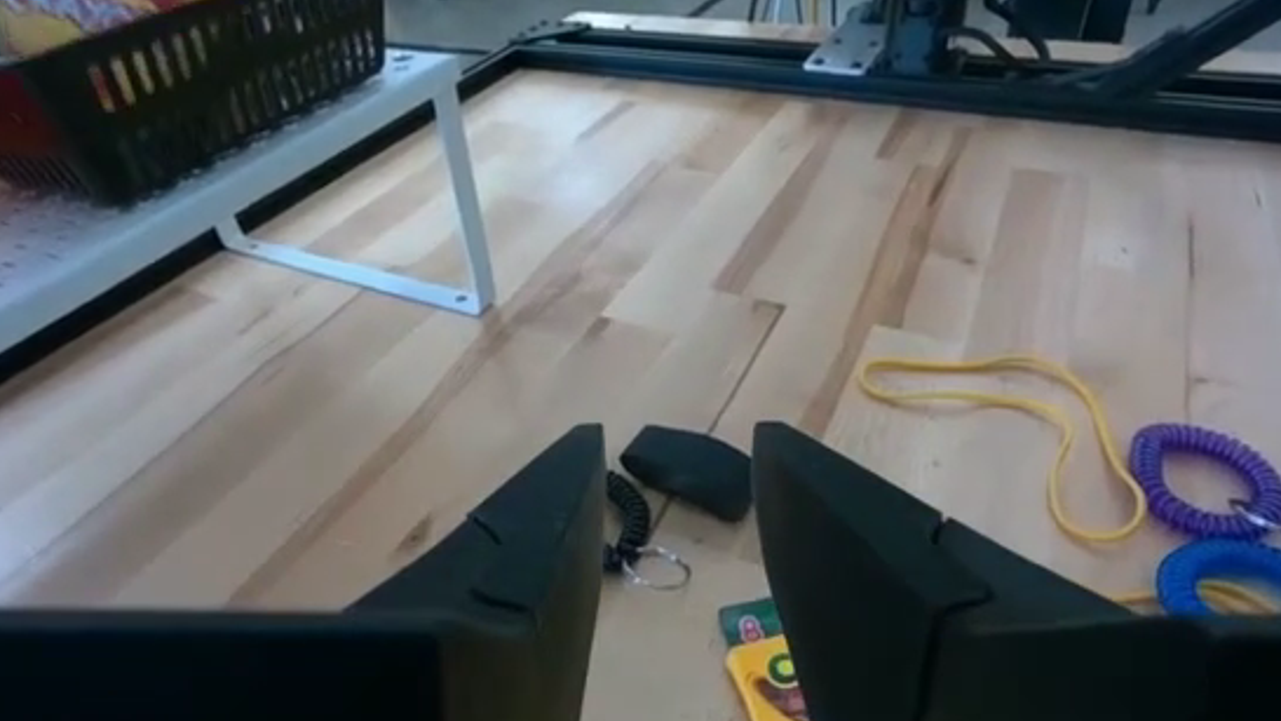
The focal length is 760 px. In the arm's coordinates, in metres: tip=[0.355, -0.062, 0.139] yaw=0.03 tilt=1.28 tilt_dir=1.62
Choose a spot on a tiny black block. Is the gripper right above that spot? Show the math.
Tiny black block: at (690, 470)
Where the gripper would land: below the picture
Error right in the picture ≈ 0.011 m
Error up in the picture ≈ 0.126 m
Picture right, in the arm's axes = (cos(yaw), sin(yaw)) = (cos(0.03), sin(0.03)) = (1.000, 0.030)
Picture up, in the arm's axes = (-sin(yaw), cos(yaw)) = (-0.030, 1.000)
Move = error right × picture right + error up × picture up = 0.011 × (1.000, 0.030) + 0.126 × (-0.030, 1.000) = (0.007, 0.126) m
New position = tip + move = (0.355, -0.062) + (0.007, 0.126) = (0.362, 0.064) m
Length of the move = √(0.007² + 0.126²) = 0.126 m
Lined up (within 0.02 m)? 0.126 ≥ 0.02, so no
